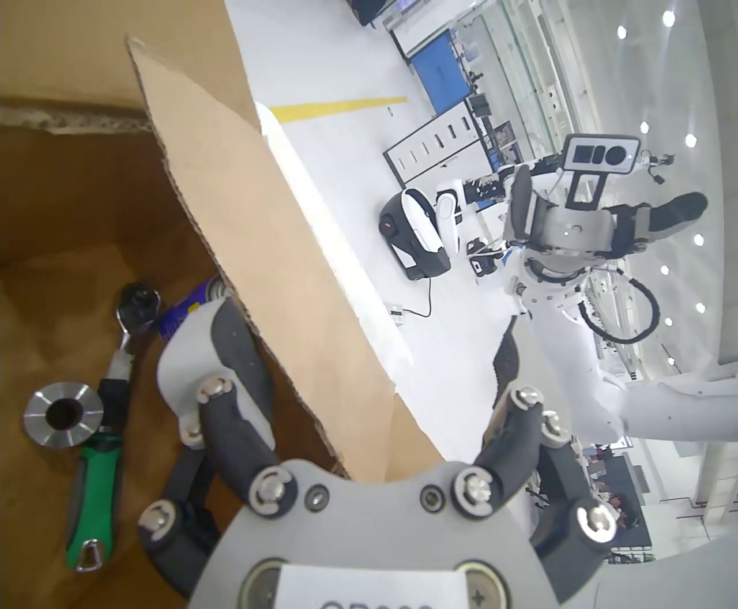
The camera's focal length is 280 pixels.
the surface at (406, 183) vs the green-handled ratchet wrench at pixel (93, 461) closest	the green-handled ratchet wrench at pixel (93, 461)
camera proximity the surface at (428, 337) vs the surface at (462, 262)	the surface at (428, 337)
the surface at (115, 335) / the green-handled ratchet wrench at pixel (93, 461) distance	0.09 metres
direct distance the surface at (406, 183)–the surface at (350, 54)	1.57 metres
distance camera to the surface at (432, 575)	0.05 metres
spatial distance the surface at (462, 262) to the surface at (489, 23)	6.06 metres
